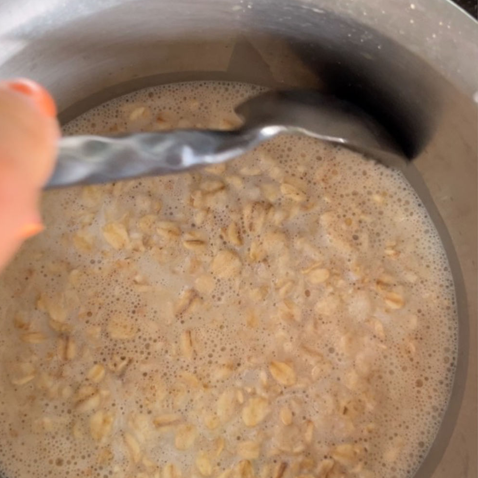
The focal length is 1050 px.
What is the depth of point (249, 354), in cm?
32.6
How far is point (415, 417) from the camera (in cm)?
32.7
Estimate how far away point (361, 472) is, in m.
0.326
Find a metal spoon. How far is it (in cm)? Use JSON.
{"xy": [223, 143], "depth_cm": 28.2}
